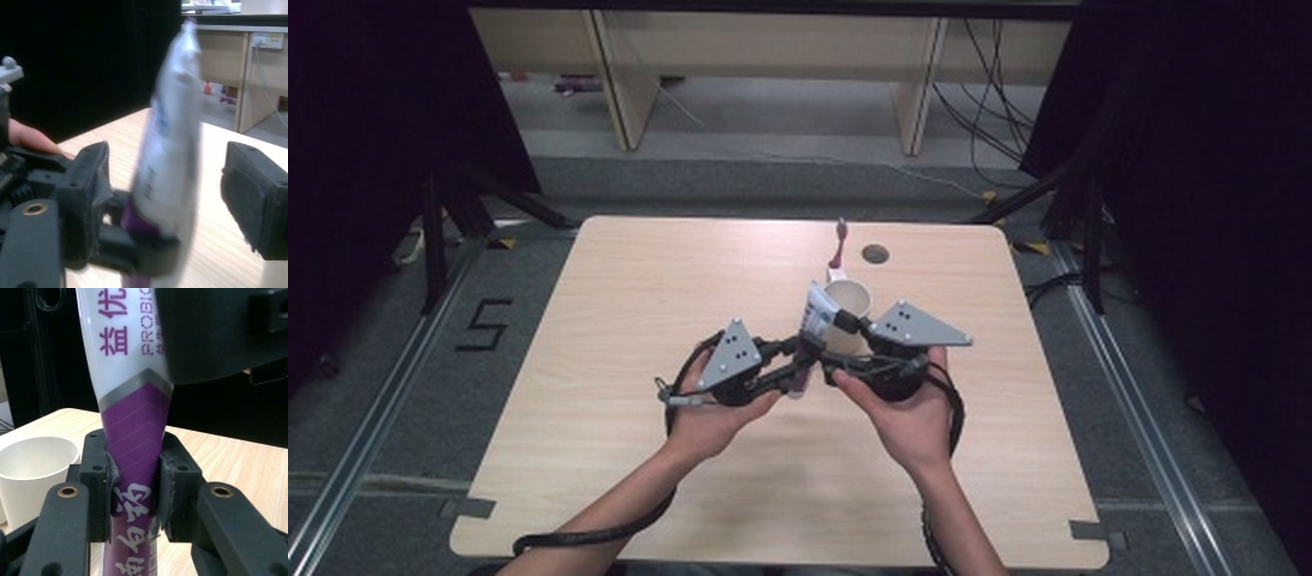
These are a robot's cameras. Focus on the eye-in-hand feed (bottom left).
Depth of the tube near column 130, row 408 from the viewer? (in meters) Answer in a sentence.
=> The tube near column 130, row 408 sits 0.080 meters from the camera.
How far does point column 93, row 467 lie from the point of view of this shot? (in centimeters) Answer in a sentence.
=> Point column 93, row 467 lies at roughly 7.6 centimeters from the camera.
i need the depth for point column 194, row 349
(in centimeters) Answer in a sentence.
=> The estimated depth of point column 194, row 349 from the camera is 6.6 centimeters.
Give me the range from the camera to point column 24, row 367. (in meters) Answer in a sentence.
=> Looking through the camera, point column 24, row 367 is about 1.221 meters away.
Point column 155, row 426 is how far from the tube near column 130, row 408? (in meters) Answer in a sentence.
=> The distance of the tube near column 130, row 408 from point column 155, row 426 is about 0.010 meters.
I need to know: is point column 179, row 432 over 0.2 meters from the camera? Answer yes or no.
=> yes
